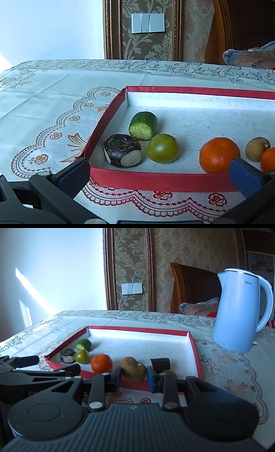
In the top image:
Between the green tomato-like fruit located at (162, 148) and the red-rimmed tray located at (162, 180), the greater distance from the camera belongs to the green tomato-like fruit.
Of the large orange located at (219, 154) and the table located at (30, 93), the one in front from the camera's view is the large orange.
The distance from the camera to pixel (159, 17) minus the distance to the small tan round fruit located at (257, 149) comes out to 29.6 inches.
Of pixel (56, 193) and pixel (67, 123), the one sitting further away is pixel (67, 123).
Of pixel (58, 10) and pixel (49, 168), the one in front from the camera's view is pixel (49, 168).
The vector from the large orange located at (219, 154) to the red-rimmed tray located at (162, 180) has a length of 2.4 inches.
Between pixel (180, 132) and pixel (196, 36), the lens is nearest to pixel (180, 132).
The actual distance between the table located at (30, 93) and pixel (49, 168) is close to 10.4 inches.
